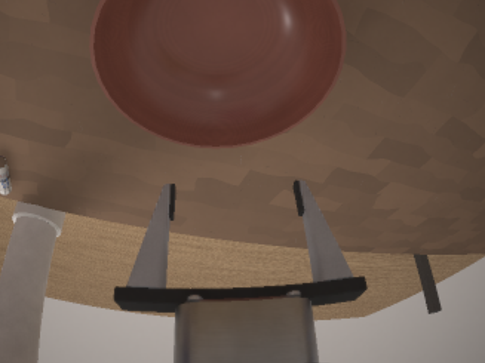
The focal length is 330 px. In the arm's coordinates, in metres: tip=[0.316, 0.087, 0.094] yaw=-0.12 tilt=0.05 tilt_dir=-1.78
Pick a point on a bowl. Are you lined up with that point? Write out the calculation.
Bowl: pixel (217, 40)
Going straight down, the gripper lands at: (222, 20)
Gap right in the image ≈ -0.004 m
Gap up in the image ≈ -0.019 m
Image right, in the arm's axes = (cos(yaw), sin(yaw)) = (cos(-0.12), sin(-0.12)) = (0.993, -0.120)
Image up, in the arm's axes = (-sin(yaw), cos(yaw)) = (0.120, 0.993)
Move = gap right * image right + gap up * image up = -0.004 * (0.993, -0.120) + (-0.019) * (0.120, 0.993) = (-0.006, -0.018) m
New position = tip + move = (0.316, 0.087) + (-0.006, -0.018) = (0.310, 0.069) m
Length of the move = sqrt((-0.006)^2 + (-0.018)^2) = 0.019 m
Lined up (within 0.02 m)? 0.019 < 0.02, so yes
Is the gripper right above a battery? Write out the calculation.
Battery: pixel (2, 175)
Going straight down, the gripper lands at: (222, 20)
Gap right in the image ≈ -0.294 m
Gap up in the image ≈ -0.186 m
Image right, in the arm's axes = (cos(yaw), sin(yaw)) = (cos(-0.12), sin(-0.12)) = (0.993, -0.120)
Image up, in the arm's axes = (-sin(yaw), cos(yaw)) = (0.120, 0.993)
Move = gap right * image right + gap up * image up = -0.294 * (0.993, -0.120) + (-0.186) * (0.120, 0.993) = (-0.314, -0.149) m
New position = tip + move = (0.316, 0.087) + (-0.314, -0.149) = (0.002, -0.062) m
Length of the move = sqrt((-0.314)^2 + (-0.149)^2) = 0.348 m
Lined up (within 0.02 m)? 0.348 >= 0.02, so no
